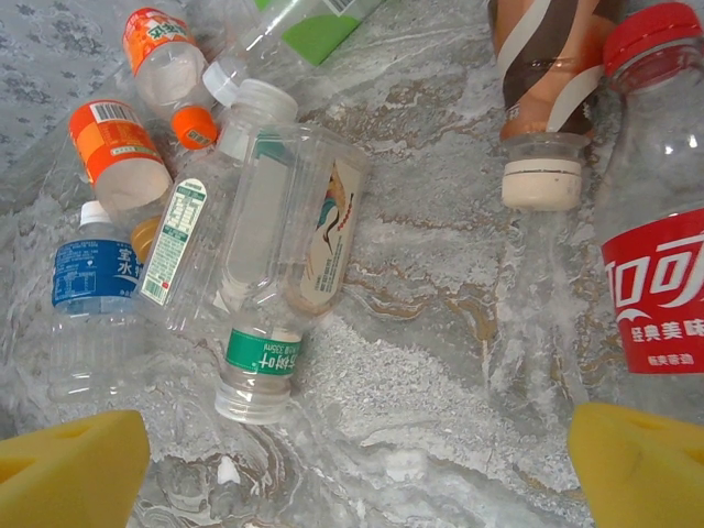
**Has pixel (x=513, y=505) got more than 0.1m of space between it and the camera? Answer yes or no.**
yes

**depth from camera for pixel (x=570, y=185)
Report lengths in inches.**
roughly 6.9in

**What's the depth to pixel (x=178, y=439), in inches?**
roughly 12.5in

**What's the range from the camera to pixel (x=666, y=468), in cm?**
roughly 6.6cm

